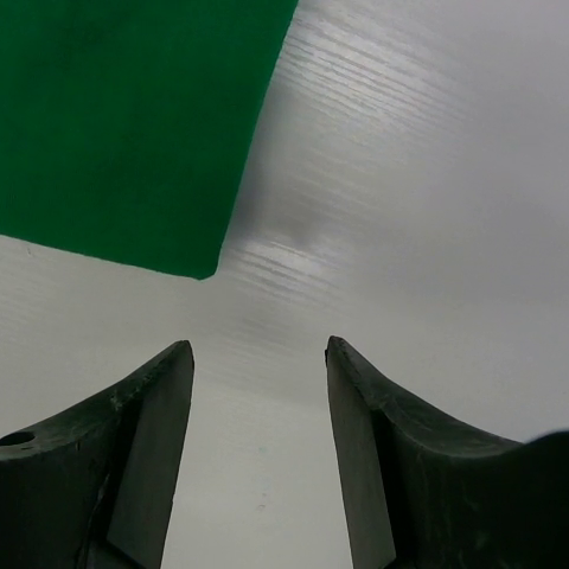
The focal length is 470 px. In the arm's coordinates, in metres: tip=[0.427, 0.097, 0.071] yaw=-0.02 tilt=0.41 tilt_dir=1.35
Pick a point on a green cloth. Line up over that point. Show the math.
Green cloth: pixel (85, 127)
Where the gripper would land: (254, 287)
Offset right in the picture ≈ -0.049 m
Offset up in the picture ≈ 0.065 m
Picture right, in the arm's axes = (cos(yaw), sin(yaw)) = (cos(-0.02), sin(-0.02)) = (1.000, -0.020)
Picture up, in the arm's axes = (-sin(yaw), cos(yaw)) = (0.020, 1.000)
Move = offset right × picture right + offset up × picture up = -0.049 × (1.000, -0.020) + 0.065 × (0.020, 1.000) = (-0.048, 0.066) m
Goal = tip + move = (0.427, 0.097) + (-0.048, 0.066) = (0.379, 0.163) m
Length of the move = √((-0.048)² + 0.066²) = 0.082 m
Lined up to begin with (within 0.02 m)? 0.082 ≥ 0.02, so no
